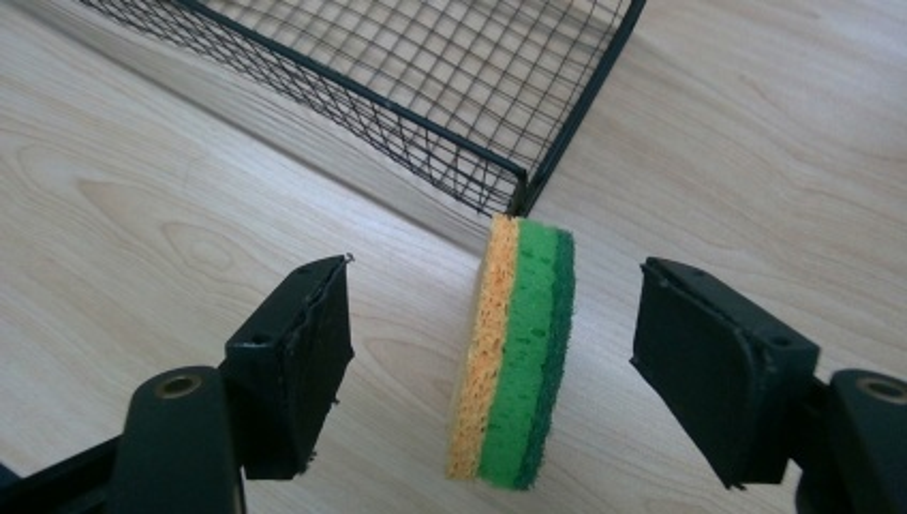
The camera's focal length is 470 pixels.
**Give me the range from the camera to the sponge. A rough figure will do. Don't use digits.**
five inches

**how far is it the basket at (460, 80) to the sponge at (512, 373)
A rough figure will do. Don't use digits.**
seven inches

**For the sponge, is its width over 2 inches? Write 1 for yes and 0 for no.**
0

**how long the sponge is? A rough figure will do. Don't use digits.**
three inches

